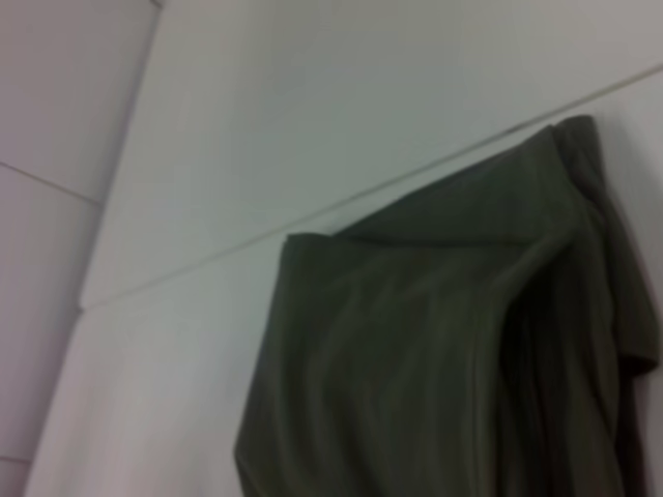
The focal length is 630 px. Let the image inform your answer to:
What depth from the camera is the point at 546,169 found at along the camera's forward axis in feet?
1.133

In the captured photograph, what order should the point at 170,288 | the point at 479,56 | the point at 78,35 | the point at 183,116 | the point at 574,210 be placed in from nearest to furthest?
the point at 574,210 → the point at 479,56 → the point at 170,288 → the point at 183,116 → the point at 78,35

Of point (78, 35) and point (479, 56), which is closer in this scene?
point (479, 56)

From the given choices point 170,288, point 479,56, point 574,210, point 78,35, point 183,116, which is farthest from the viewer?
point 78,35

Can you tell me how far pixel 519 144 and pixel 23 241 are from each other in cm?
78.0

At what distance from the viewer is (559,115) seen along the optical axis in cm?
38.1

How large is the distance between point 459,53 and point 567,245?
218mm

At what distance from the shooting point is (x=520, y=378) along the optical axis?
1.002 ft

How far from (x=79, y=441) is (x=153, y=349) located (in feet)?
0.532

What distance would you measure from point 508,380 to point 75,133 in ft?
2.907

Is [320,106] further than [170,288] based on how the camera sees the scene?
No

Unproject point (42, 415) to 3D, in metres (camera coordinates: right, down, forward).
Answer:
(-0.415, 0.233, 0.892)

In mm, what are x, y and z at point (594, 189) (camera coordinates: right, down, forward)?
(137, -32, 337)

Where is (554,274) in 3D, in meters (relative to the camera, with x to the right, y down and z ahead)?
(0.107, 0.012, 0.312)

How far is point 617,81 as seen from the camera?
1.178 ft

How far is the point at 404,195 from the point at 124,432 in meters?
0.406

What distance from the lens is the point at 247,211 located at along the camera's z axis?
631 millimetres

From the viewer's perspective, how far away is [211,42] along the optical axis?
0.881 m

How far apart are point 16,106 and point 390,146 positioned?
69.0 centimetres

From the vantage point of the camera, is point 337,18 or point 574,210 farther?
point 337,18

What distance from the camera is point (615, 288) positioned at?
30.9 centimetres

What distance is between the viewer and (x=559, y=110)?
0.382 metres

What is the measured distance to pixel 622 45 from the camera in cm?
36.6
